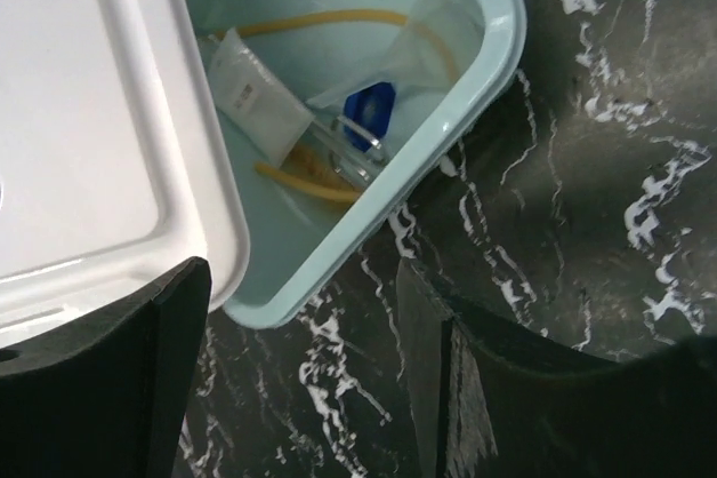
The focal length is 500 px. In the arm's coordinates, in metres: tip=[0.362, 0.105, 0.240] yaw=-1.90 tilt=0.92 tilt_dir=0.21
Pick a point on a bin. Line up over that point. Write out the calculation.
Bin: at (316, 53)
Going straight down, the gripper lands at: (495, 200)
Gap right in the picture ≈ -0.138 m
Gap up in the picture ≈ 0.109 m
Picture right, in the arm's axes = (cos(yaw), sin(yaw)) = (cos(-1.90), sin(-1.90)) = (-0.323, -0.946)
Picture up, in the arm's axes = (-sin(yaw), cos(yaw)) = (0.946, -0.323)
Move = gap right · picture right + gap up · picture up = -0.138 · (-0.323, -0.946) + 0.109 · (0.946, -0.323) = (0.148, 0.095) m
New position = tip + move = (0.362, 0.105) + (0.148, 0.095) = (0.510, 0.200) m
Length of the move = √(0.148² + 0.095²) = 0.176 m
Lined up to begin with (within 0.02 m)? 0.176 ≥ 0.02, so no
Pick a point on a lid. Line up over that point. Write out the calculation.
Lid: at (34, 192)
Going straight down, the gripper lands at: (495, 200)
Gap right in the picture ≈ -0.120 m
Gap up in the picture ≈ 0.018 m
Picture right, in the arm's axes = (cos(yaw), sin(yaw)) = (cos(-1.90), sin(-1.90)) = (-0.323, -0.946)
Picture up, in the arm's axes = (-sin(yaw), cos(yaw)) = (0.946, -0.323)
Move = gap right · picture right + gap up · picture up = -0.120 · (-0.323, -0.946) + 0.018 · (0.946, -0.323) = (0.056, 0.108) m
New position = tip + move = (0.362, 0.105) + (0.056, 0.108) = (0.418, 0.213) m
Length of the move = √(0.056² + 0.108²) = 0.122 m
Lined up to begin with (within 0.02 m)? 0.122 ≥ 0.02, so no
